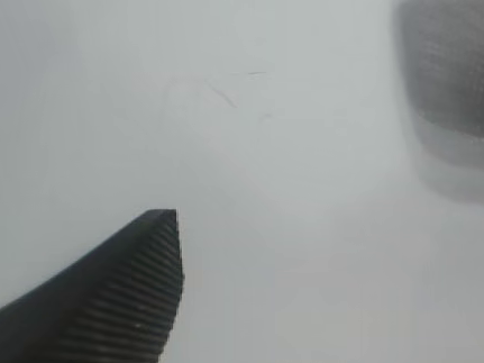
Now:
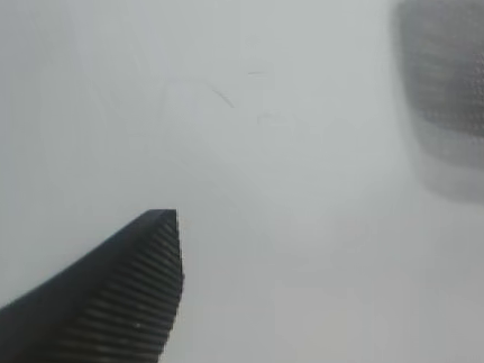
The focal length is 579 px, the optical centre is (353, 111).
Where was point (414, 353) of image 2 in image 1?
[416, 353]
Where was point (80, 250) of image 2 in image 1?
[80, 249]
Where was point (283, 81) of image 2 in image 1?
[284, 81]
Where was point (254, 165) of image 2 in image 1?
[255, 165]
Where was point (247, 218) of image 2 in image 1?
[248, 218]
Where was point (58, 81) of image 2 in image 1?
[59, 81]
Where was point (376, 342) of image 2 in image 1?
[378, 342]
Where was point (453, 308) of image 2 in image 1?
[454, 308]
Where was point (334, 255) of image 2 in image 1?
[335, 255]
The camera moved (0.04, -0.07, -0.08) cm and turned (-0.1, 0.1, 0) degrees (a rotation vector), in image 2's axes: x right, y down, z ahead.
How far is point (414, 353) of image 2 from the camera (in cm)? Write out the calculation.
Match in image 1: (416, 353)
Lens distortion: small
Corrected for the turn = (416, 353) rotated by (0.1, -0.1, 0) degrees = (415, 352)
Shift in x = 415 - 414 = 1 px, too small to triangulate
Depth ~ 33.0 cm
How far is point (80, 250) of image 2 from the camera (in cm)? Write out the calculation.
Match in image 1: (80, 249)
Lens distortion: small
Corrected for the turn = (80, 249) rotated by (0.1, -0.1, 0) degrees = (79, 248)
Shift in y = 248 - 250 = -2 px, too small to triangulate
Depth ~ 35.6 cm
